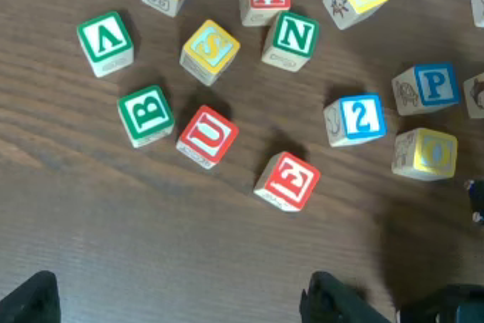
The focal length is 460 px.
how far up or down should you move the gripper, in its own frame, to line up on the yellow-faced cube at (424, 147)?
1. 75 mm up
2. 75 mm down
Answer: 2
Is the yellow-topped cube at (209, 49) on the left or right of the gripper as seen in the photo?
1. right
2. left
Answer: 1
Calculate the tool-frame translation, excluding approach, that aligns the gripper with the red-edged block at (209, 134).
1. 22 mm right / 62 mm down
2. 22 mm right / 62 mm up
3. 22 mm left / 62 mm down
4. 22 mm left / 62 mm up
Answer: 1
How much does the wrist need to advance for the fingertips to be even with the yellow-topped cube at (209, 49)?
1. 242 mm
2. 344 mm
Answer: 1
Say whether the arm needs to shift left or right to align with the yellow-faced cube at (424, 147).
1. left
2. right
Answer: 2
